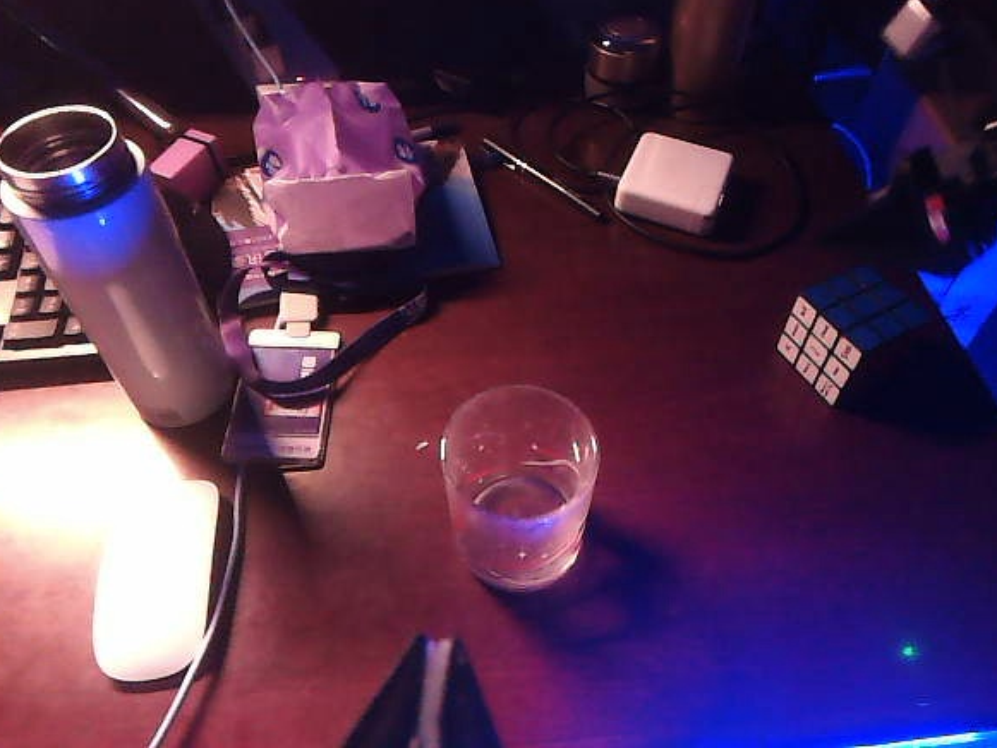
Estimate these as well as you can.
| the cup sideways distance from gripper | Right by 0.4 inches |
| gripper approach offset of the cup | 11.6 inches |
| the tall bottle near (x=88, y=208) side relative to gripper (left/right) | Left |
| tool tip to the white mouse | 15.4 inches |
| the tall bottle near (x=88, y=208) ahead of fingertips along the gripper's axis | 11.1 inches |
